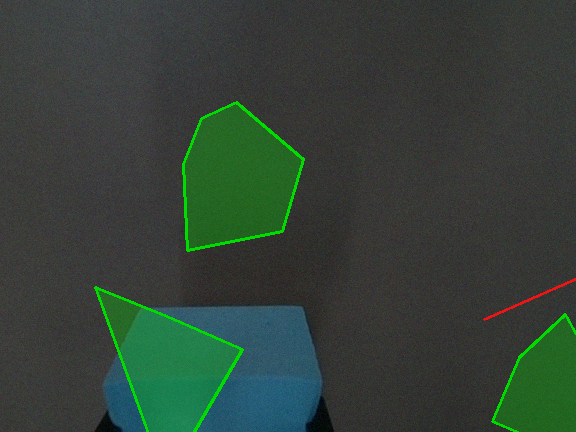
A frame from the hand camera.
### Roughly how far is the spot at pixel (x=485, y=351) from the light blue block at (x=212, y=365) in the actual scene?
Around 0.168 m.

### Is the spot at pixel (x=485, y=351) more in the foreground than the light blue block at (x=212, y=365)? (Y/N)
N.

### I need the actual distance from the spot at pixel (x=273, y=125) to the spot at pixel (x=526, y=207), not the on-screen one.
Close to 0.124 m.

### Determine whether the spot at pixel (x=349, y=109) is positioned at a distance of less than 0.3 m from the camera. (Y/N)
Y.

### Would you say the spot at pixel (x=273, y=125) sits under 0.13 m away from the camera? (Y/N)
N.

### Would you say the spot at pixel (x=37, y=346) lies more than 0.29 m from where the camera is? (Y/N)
N.

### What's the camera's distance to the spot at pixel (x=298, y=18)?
The camera is 0.214 m from the spot at pixel (x=298, y=18).

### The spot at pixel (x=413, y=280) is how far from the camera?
0.238 m from the camera.

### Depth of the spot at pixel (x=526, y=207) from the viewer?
About 0.239 m.

